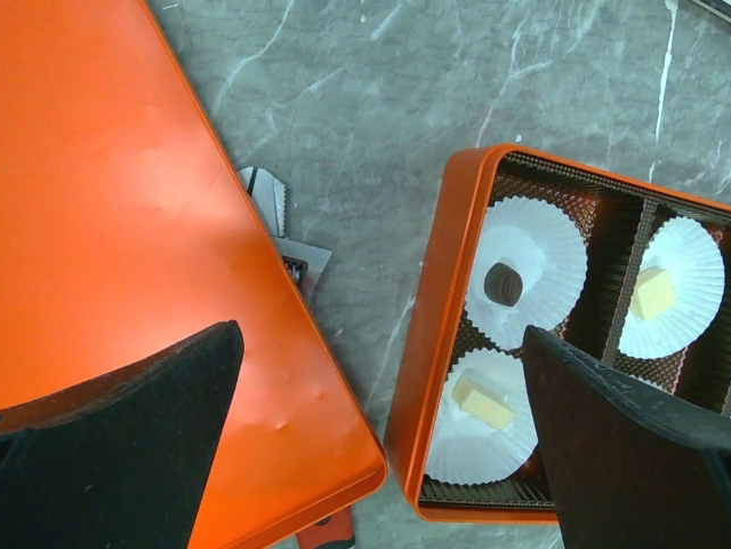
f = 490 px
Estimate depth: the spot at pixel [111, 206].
9.7 inches
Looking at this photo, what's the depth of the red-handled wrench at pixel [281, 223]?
10.3 inches
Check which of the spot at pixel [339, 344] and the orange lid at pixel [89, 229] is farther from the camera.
the spot at pixel [339, 344]
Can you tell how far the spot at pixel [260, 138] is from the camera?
10.4 inches
